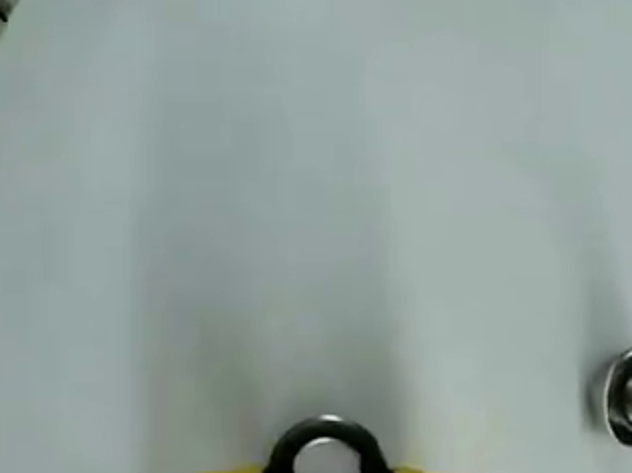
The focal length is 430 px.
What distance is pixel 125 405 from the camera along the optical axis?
121mm

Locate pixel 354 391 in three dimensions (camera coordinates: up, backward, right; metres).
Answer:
(-0.047, -0.122, 0.012)

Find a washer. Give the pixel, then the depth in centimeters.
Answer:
(322, 433), 11.7 centimeters

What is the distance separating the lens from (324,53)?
165mm

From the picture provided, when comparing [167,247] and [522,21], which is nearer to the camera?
[167,247]

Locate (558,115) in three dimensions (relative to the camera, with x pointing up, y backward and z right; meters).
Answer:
(0.054, -0.156, 0.102)

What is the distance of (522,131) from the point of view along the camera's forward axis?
0.15 m

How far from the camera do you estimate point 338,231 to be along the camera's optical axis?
139 mm

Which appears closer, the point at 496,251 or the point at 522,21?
the point at 496,251

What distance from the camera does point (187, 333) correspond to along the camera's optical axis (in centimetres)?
12.9

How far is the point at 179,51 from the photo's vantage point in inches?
6.67

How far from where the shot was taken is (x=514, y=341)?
0.13m

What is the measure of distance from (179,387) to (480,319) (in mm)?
99

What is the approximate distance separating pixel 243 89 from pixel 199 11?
60 millimetres

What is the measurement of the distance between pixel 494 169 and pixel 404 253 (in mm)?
49

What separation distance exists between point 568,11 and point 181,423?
0.875 ft

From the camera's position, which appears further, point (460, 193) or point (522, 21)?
point (522, 21)

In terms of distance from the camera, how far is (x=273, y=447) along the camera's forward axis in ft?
0.38
